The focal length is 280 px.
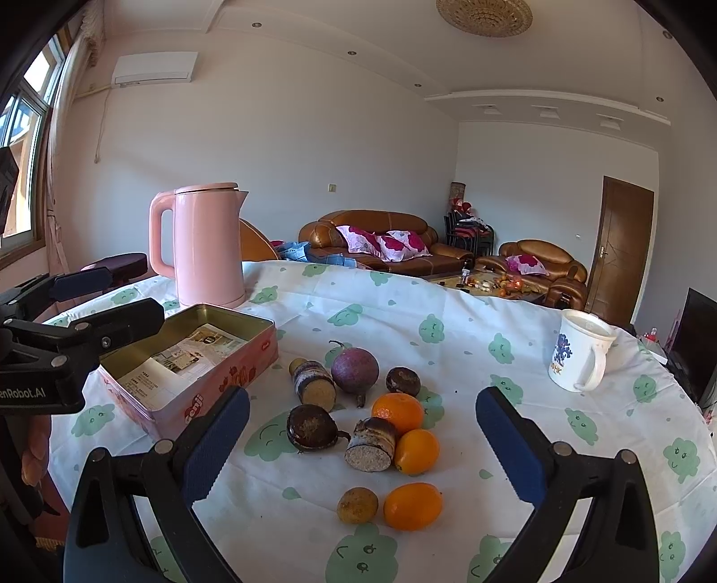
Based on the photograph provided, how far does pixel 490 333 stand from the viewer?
42.3cm

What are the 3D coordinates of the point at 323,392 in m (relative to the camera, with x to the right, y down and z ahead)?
(-0.037, 0.081, 0.255)

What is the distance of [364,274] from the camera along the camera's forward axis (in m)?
0.524

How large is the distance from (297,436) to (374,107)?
3766 millimetres

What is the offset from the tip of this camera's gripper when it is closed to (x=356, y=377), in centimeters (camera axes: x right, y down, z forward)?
(-0.6, 3.2, 13.9)

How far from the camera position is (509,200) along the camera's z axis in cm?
367.2

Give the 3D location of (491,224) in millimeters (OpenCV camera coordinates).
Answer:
(2113, -1377, 3992)

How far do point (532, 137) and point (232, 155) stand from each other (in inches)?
165.82

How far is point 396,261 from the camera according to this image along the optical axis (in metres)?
2.735

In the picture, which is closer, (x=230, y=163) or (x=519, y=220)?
(x=230, y=163)

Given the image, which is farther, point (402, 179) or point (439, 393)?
point (402, 179)

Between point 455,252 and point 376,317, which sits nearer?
point 376,317

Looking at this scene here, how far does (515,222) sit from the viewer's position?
3682 mm

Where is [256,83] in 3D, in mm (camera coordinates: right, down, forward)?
(-1042, -2218, 1878)

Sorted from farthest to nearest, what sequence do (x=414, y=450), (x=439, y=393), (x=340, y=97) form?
(x=340, y=97) → (x=439, y=393) → (x=414, y=450)

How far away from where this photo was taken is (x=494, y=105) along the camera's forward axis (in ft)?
9.449

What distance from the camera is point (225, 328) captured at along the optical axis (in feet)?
1.219

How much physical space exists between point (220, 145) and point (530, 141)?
4.282 metres

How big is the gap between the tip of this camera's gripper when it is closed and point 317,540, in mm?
121

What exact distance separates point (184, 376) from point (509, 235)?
4528 mm

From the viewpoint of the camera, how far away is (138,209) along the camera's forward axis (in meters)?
1.665

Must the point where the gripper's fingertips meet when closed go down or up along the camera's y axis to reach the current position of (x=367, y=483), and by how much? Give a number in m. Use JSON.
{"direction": "down", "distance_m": 0.100}

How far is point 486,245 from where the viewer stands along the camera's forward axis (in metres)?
3.935

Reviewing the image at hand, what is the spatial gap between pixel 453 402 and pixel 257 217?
266.8 cm

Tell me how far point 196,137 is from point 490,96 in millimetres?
3641

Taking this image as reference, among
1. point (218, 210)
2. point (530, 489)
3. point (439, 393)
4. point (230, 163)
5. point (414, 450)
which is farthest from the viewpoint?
point (230, 163)

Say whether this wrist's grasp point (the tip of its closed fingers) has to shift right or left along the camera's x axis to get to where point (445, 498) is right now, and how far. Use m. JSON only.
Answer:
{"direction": "right", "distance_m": 0.063}
